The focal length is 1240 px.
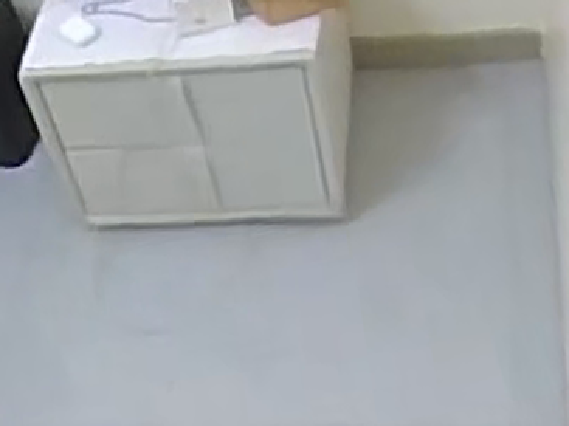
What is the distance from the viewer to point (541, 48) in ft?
7.00

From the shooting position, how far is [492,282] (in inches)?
73.35

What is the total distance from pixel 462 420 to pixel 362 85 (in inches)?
26.96

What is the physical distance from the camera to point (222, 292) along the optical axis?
1.96 m

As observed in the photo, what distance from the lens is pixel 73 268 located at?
6.581ft

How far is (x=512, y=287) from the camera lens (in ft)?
6.06

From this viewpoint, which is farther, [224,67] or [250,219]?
[250,219]

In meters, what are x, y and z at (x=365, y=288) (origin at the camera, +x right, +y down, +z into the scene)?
(0.123, 0.116, 1.917)

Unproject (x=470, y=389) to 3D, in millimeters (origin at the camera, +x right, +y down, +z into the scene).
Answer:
(266, 253, 1798)

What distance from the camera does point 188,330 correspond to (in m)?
1.93

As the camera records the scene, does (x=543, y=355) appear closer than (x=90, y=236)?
Yes

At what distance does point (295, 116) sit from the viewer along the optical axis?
5.918 feet

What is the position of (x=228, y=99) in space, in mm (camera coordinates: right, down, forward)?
(-81, -164, 1790)

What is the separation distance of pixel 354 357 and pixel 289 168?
0.982 ft

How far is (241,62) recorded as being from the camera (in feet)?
5.74

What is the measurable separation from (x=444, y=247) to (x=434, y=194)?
9.6 centimetres

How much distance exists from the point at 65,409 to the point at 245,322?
30.5 centimetres

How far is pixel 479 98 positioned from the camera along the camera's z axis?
2.11m

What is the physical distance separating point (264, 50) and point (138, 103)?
0.21 m

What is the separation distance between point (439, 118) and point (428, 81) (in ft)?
0.38
